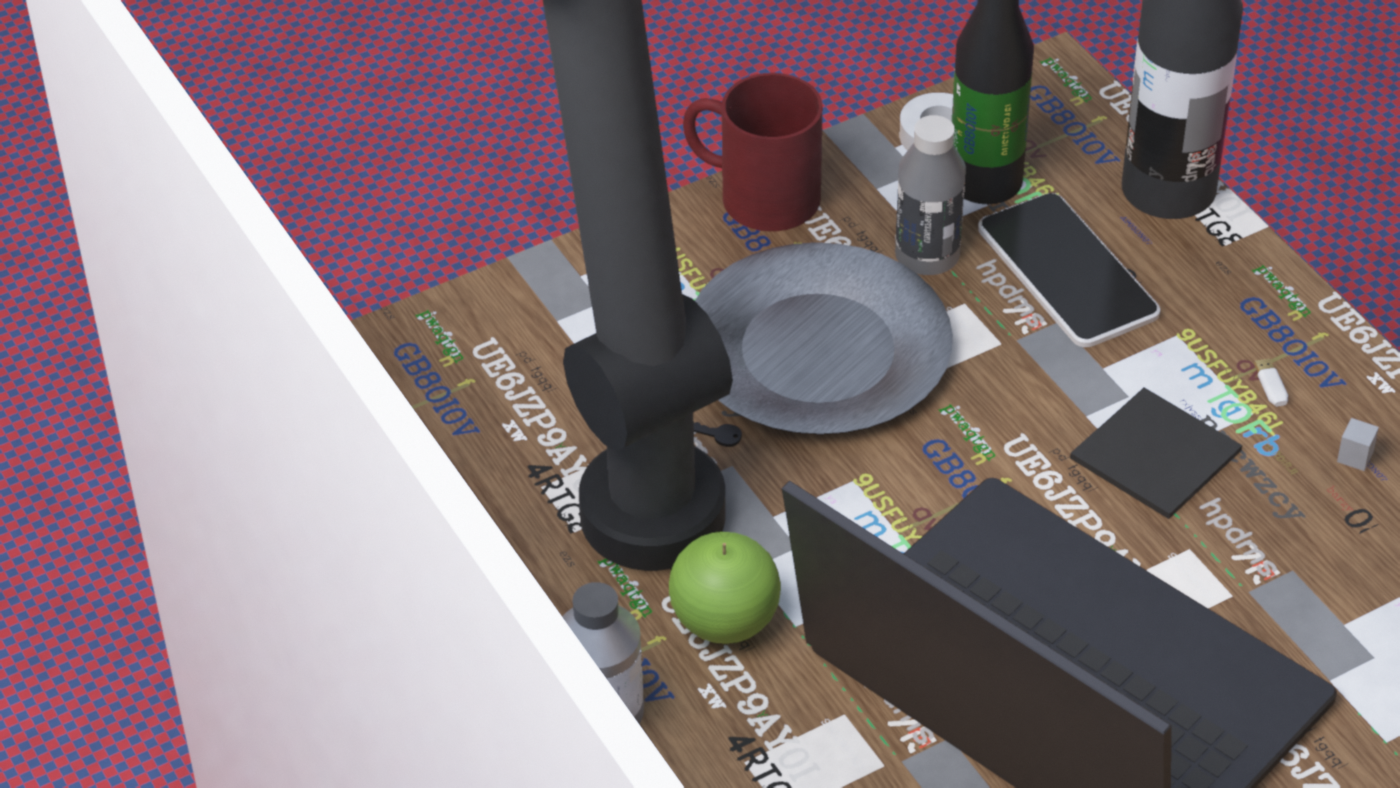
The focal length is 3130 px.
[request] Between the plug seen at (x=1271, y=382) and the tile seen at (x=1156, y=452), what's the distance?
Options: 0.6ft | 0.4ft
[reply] 0.4ft
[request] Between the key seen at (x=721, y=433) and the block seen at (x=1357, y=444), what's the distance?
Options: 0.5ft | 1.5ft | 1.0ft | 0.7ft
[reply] 1.5ft
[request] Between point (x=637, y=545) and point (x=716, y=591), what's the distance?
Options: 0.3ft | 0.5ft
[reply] 0.3ft
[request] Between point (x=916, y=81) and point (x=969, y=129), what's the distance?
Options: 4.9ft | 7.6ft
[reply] 4.9ft
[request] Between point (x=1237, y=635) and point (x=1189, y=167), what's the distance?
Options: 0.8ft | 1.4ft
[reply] 1.4ft
